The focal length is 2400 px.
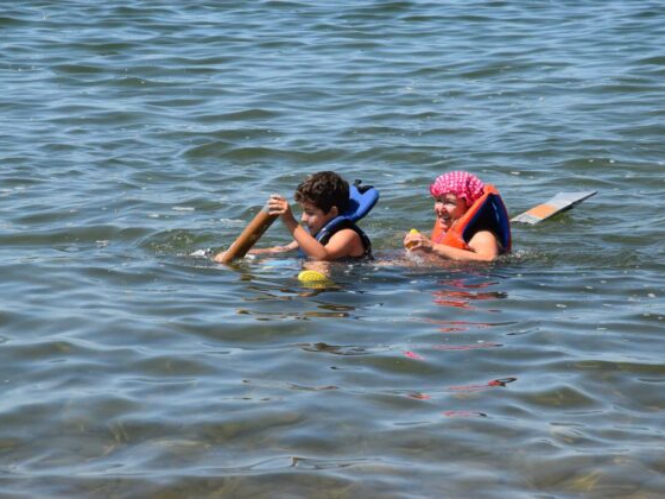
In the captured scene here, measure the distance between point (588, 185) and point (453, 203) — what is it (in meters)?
5.84

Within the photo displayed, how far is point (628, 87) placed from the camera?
103 ft

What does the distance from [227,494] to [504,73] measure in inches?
919

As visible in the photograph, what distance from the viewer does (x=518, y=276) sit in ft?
57.3

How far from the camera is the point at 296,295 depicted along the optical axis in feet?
53.4

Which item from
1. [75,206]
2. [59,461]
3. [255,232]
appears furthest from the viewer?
[75,206]

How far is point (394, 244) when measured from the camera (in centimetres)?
2037

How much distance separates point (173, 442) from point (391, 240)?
31.1ft

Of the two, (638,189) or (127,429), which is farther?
(638,189)

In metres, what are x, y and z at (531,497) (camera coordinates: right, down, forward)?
(0.84, 1.04, 10.11)

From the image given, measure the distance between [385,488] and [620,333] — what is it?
449 cm

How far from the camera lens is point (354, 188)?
60.7ft

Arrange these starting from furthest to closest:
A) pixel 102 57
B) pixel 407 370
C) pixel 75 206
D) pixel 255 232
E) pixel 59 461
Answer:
pixel 102 57
pixel 75 206
pixel 255 232
pixel 407 370
pixel 59 461

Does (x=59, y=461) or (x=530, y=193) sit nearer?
(x=59, y=461)

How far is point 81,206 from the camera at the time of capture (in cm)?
2150

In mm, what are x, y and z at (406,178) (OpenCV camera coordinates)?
(747, -711, 24136)

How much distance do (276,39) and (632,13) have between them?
6.94m

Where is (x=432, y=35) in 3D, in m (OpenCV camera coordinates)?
(1.63, -3.48, 38.96)

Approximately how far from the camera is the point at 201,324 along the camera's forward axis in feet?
48.4

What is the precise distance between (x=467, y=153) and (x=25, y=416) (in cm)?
1438

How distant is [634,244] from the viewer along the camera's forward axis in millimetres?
19749

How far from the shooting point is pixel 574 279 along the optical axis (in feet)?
56.8

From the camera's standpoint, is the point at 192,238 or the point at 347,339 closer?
the point at 347,339
